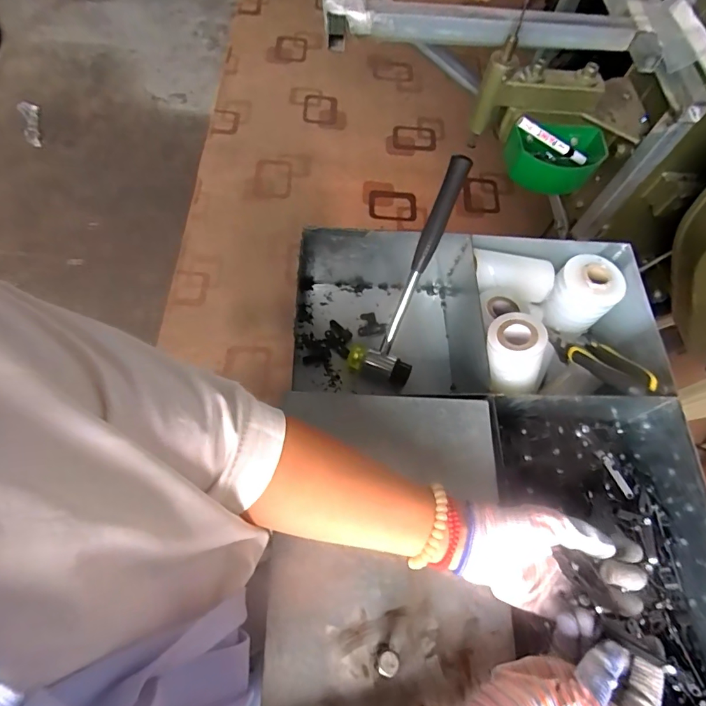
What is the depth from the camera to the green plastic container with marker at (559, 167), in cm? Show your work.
Edge pixels: (503, 157), (607, 157)
Actual span across the line of sight ≈ 16.4 cm
Apparent span = 607 − 503 = 104 px
Focal length ≈ 450 px
Depth = focal length × actual span ÷ apparent span = 450 × 16.4 ÷ 104 = 71.0 cm
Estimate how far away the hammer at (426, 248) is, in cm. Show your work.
Edge pixels: (455, 154), (379, 384)
Actual span across the line of sight ≈ 28.8 cm
Apparent span = √((455 − 379)² + (384 − 154)²) = 242 px
Depth = focal length × actual span ÷ apparent span = 450 × 28.8 ÷ 242 = 53.6 cm
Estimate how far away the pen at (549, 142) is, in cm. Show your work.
Edge pixels: (518, 120), (584, 164)
Actual span across the line of sight ≈ 12.6 cm
Apparent span = √((584 − 518)² + (164 − 120)²) = 79 px
Depth = focal length × actual span ÷ apparent span = 450 × 12.6 ÷ 79 = 71.8 cm
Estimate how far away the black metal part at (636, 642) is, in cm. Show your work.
Edge pixels: (601, 624), (662, 655)
Actual span across the line of sight ≈ 5.0 cm
Apparent span = √((662 − 601)² + (655 − 624)²) = 68 px
Depth = focal length × actual span ÷ apparent span = 450 × 5.0 ÷ 68 = 33.1 cm
